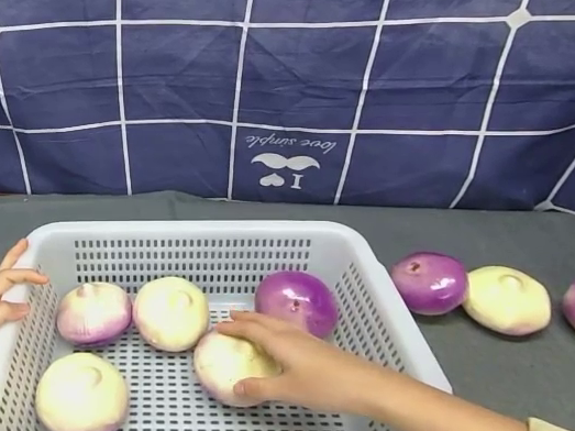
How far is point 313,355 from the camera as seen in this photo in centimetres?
42.4

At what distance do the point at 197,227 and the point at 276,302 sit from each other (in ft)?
0.37

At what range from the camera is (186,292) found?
0.51 metres

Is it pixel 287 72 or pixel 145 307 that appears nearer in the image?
pixel 145 307

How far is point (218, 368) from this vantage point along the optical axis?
1.533 ft

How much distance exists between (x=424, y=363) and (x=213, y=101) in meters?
0.39

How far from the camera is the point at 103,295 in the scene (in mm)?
493

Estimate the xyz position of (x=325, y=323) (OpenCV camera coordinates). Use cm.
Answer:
(3.2, 11.4, 54.2)

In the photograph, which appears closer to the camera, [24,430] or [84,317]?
[24,430]

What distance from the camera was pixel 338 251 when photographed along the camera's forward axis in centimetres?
56.2

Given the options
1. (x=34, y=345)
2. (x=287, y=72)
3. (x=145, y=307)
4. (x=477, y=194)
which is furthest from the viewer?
(x=477, y=194)

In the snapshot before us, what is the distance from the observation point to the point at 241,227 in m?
0.56

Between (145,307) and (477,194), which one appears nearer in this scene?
(145,307)

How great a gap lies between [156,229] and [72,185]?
24.9 cm

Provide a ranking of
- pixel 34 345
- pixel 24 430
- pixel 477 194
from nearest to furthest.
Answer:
pixel 24 430 < pixel 34 345 < pixel 477 194

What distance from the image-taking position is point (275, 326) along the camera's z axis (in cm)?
46.4

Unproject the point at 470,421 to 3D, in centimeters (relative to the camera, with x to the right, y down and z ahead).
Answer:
(10.3, 13.6, 37.8)

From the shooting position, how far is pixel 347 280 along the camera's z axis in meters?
0.56

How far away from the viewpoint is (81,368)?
42.6 centimetres

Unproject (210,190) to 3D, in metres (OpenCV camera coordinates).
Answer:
(-0.112, -0.040, 0.764)

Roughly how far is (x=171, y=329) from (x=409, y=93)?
0.43 m

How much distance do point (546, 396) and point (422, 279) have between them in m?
0.14

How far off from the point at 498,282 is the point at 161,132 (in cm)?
42.5
